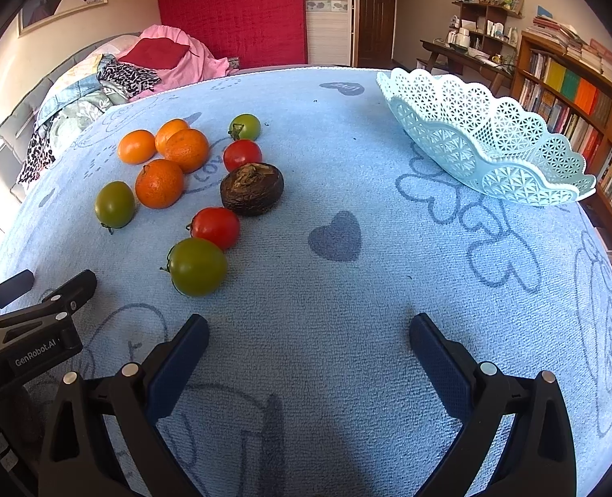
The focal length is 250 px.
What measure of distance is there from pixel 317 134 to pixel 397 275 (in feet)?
0.50

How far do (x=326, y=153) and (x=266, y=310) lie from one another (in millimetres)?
135

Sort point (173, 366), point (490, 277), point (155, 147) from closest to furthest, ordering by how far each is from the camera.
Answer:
point (173, 366)
point (490, 277)
point (155, 147)

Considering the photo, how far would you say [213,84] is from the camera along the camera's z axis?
35.8 centimetres

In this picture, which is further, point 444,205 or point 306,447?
point 444,205

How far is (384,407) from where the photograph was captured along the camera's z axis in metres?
0.09

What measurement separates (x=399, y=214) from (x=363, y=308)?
6.9 centimetres

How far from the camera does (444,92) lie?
21.0 centimetres

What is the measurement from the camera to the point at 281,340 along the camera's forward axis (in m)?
0.11

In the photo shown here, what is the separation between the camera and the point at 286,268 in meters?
0.13

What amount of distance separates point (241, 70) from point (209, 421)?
7.780ft

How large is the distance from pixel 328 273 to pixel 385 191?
0.255 ft

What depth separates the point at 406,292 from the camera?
118 millimetres

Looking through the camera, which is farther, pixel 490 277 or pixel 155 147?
pixel 155 147

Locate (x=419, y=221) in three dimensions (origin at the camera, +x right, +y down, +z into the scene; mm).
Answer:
(71, -17, 145)

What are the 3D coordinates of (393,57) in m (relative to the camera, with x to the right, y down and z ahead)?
(1.792, -3.926, 3.734)

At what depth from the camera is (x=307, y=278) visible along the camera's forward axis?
4.96 inches

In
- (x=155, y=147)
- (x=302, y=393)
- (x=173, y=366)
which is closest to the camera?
(x=173, y=366)

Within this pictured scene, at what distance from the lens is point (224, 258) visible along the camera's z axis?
115 mm

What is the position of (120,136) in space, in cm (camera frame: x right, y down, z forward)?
(-26.1, -15.7, 25.0)

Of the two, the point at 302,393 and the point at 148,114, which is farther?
the point at 148,114

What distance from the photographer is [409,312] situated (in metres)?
0.11

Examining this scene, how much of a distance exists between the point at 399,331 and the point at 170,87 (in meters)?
1.44
